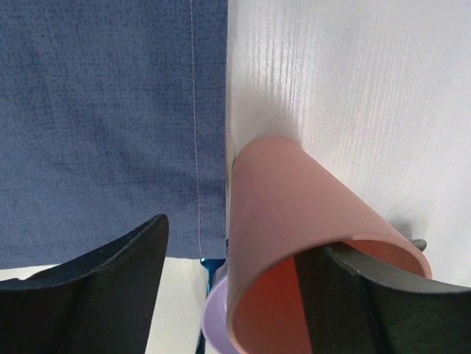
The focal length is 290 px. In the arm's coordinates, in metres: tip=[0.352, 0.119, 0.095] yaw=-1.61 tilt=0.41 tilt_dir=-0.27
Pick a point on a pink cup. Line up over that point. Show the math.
Pink cup: pixel (294, 214)
Going straight down, the gripper lands at: (228, 218)
Error right in the picture ≈ 0.024 m
Error up in the picture ≈ 0.022 m
Picture right, in the arm's axes = (cos(yaw), sin(yaw)) = (cos(-1.61), sin(-1.61)) = (-0.039, -0.999)
Picture up, in the arm's axes = (-sin(yaw), cos(yaw)) = (0.999, -0.039)
Move = error right × picture right + error up × picture up = 0.024 × (-0.039, -0.999) + 0.022 × (0.999, -0.039) = (0.021, -0.025) m
Target = tip + move = (0.352, 0.119) + (0.021, -0.025) = (0.373, 0.094) m
Distance to move = √(0.021² + (-0.025)²) = 0.033 m
Lined up before moving (within 0.02 m)? 0.033 ≥ 0.02, so no
